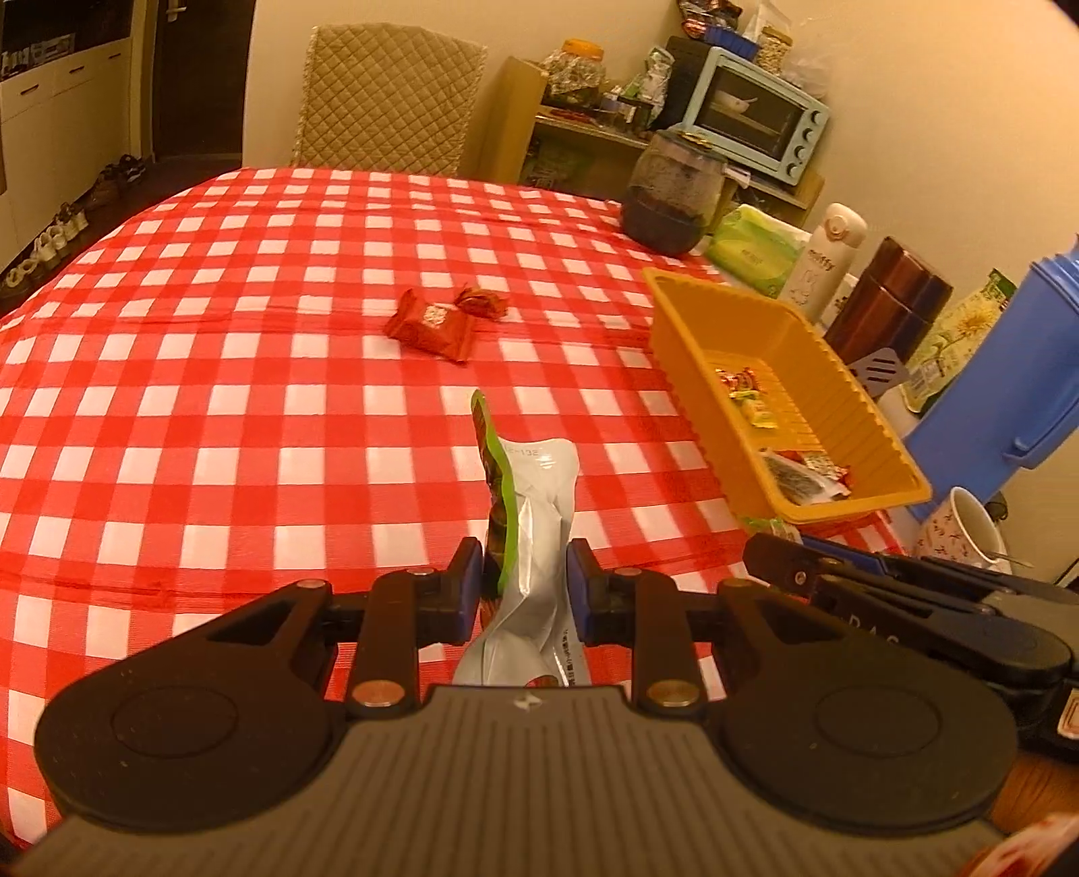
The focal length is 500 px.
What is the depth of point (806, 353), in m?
0.467
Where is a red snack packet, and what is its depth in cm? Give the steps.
Position in the image: (440, 330)
Edge pixels: (396, 312), (471, 343)
Size in pixels = √((471 − 396)² + (343 − 312)²) = 81 px
Actual size ≈ 6.3 cm
Distance from the camera = focal length × actual size ÷ size in pixels = 500 × 6.3 ÷ 81 = 38.9 cm
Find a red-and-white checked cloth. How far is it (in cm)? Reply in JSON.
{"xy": [215, 424], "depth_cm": 27.9}
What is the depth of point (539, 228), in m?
0.584
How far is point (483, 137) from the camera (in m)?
1.291
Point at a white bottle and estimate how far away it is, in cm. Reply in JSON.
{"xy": [818, 272], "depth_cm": 54.9}
